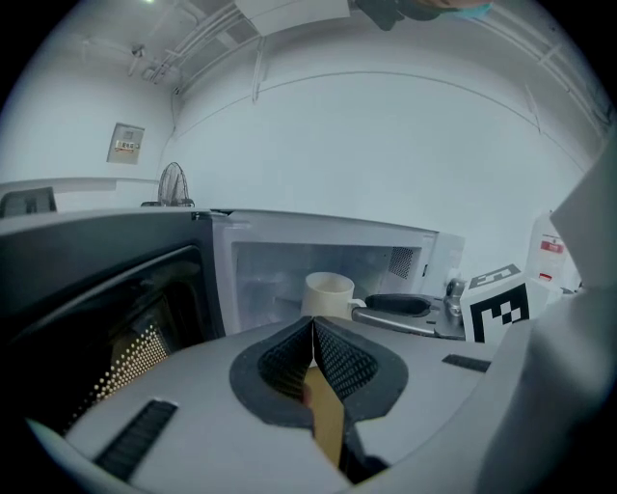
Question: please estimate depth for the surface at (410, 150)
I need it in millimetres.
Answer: approx. 667 mm

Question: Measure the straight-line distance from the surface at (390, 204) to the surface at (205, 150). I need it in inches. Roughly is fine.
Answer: approx. 70 in

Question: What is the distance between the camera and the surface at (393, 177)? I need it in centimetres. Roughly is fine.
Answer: approx. 73 cm

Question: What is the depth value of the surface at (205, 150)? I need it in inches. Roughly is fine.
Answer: approx. 46 in

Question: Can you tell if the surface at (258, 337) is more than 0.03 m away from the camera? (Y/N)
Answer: Y

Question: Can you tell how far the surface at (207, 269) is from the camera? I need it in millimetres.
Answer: approx. 102 mm

